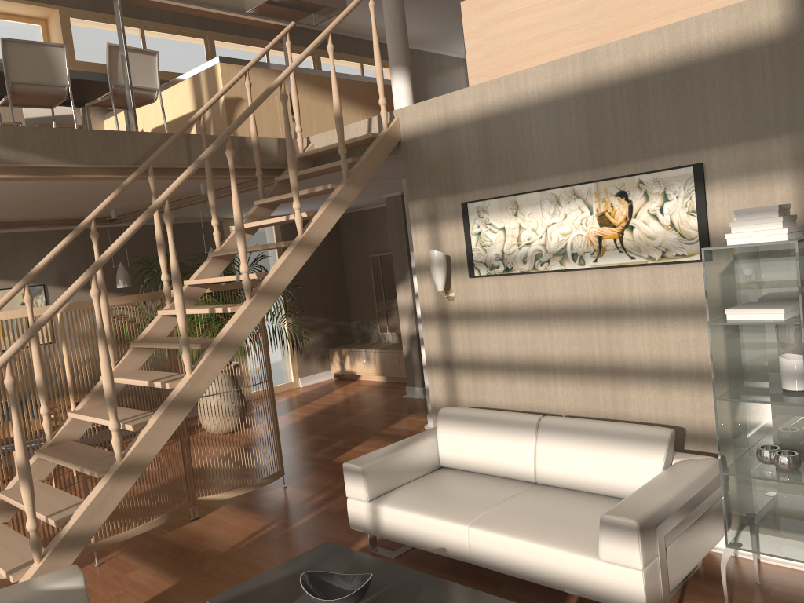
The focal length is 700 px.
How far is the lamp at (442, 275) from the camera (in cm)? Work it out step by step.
Edges: (441, 251), (447, 300)
Actual size ≈ 32.4 cm
Size in pixels = √((447 - 441)² + (300 - 251)²) = 49 px
Depth = focal length · actual size / size in pixels = 700 · 32.4 / 49 = 462.9 cm
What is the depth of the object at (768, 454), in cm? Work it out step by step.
Edges: (756, 448), (780, 448)
Actual size ≈ 10.1 cm
Size in pixels = 780 - 756 = 24 px
Depth = focal length · actual size / size in pixels = 700 · 10.1 / 24 = 294.6 cm
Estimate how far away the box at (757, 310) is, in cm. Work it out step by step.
Edges: (725, 312), (799, 311)
Actual size ≈ 31.0 cm
Size in pixels = √((799 - 725)² + (312 - 311)²) = 74 px
Depth = focal length · actual size / size in pixels = 700 · 31.0 / 74 = 293.2 cm
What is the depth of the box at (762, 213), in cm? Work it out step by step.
Edges: (735, 215), (789, 209)
Actual size ≈ 22.7 cm
Size in pixels = √((789 - 735)² + (215 - 209)²) = 54 px
Depth = focal length · actual size / size in pixels = 700 · 22.7 / 54 = 294.3 cm
